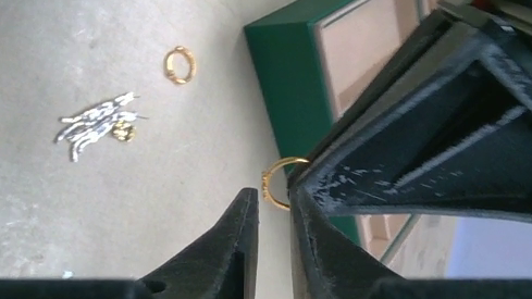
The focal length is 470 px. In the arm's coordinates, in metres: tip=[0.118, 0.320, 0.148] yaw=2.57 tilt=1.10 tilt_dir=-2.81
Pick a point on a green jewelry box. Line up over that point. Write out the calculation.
Green jewelry box: pixel (322, 44)
Where the gripper would land: (56, 154)
Gap right in the picture ≈ 0.149 m
Gap up in the picture ≈ 0.061 m
Picture right, in the arm's axes = (cos(yaw), sin(yaw)) = (cos(2.57), sin(2.57)) = (-0.841, 0.541)
Picture up, in the arm's axes = (-sin(yaw), cos(yaw)) = (-0.541, -0.841)
Move = gap right * picture right + gap up * picture up = 0.149 * (-0.841, 0.541) + 0.061 * (-0.541, -0.841) = (-0.158, 0.029) m
New position = tip + move = (0.118, 0.320) + (-0.158, 0.029) = (-0.040, 0.349) m
Length of the move = sqrt((-0.158)^2 + 0.029^2) = 0.161 m
Already lined up (within 0.02 m)? 0.161 >= 0.02, so no
